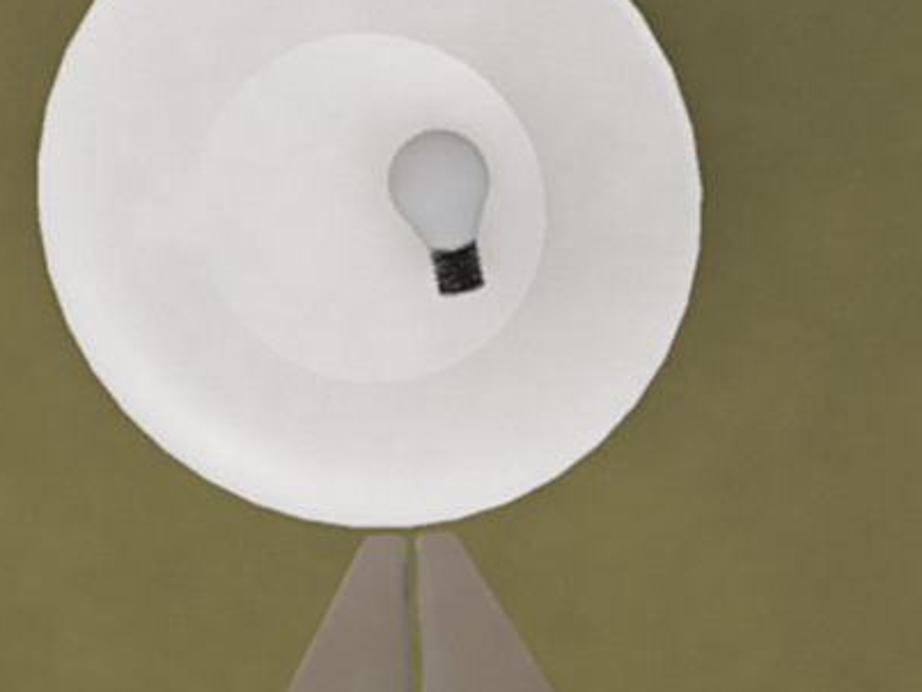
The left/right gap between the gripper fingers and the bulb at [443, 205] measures 1.0 cm right.
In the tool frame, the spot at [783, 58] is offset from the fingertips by 8.7 cm right, 3.6 cm up and 15.4 cm forward.
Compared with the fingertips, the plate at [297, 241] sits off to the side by 2.5 cm left.
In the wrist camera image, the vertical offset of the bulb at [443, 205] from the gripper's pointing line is 0.7 cm up.
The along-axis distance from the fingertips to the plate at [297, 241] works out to 16.3 cm.
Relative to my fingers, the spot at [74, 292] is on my left.
